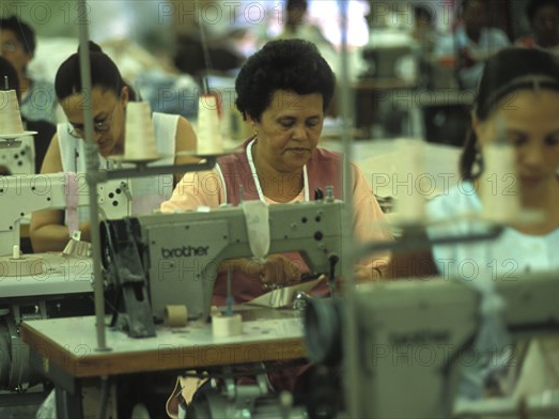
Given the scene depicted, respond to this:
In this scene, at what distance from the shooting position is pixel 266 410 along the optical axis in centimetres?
463

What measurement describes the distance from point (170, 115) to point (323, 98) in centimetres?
170

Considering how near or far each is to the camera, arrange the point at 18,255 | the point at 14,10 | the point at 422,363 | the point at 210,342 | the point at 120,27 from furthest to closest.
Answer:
the point at 120,27
the point at 14,10
the point at 18,255
the point at 210,342
the point at 422,363

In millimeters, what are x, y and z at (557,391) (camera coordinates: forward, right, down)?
(4029, 558, 366)

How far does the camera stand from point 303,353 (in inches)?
190

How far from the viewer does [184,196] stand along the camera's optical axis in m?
5.83

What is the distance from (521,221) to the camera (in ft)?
12.4

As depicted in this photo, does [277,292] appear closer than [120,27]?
Yes

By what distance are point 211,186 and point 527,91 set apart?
1760mm

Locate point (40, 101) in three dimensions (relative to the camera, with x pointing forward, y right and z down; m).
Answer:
(10.56, -1.26, -0.57)

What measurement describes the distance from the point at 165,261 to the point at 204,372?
317 millimetres

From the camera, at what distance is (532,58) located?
174 inches

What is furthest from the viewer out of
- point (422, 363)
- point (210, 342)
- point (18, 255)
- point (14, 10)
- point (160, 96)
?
point (160, 96)

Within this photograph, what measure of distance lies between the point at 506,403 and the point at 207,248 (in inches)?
55.2

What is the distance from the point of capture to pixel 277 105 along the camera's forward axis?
6.03 meters

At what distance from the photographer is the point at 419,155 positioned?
3907 mm

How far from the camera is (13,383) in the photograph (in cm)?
605

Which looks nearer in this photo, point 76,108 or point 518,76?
point 518,76

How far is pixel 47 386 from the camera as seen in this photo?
596 cm

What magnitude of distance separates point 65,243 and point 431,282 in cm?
365

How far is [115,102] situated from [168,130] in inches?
17.4

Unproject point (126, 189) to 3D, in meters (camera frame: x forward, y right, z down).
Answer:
(6.78, -0.52, -0.07)

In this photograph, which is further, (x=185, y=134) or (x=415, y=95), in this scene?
(x=415, y=95)
